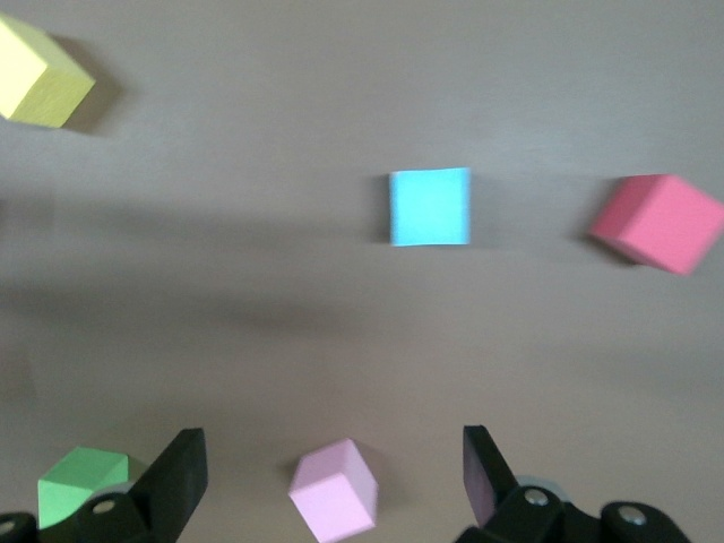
The forward offset of the green cube at <86, 470> from the gripper's fingertips along the approach axis is 27.0 cm.
In this image, the green cube at <86, 470> sits on the gripper's left.
To land the fingertips on the light blue block, translate the gripper 6.3 cm right, 9.7 cm up and 19.5 cm forward.
In the eye-in-hand camera, the up/down gap between the gripper's aim and the green cube at <86, 470> is 17.6 cm down.
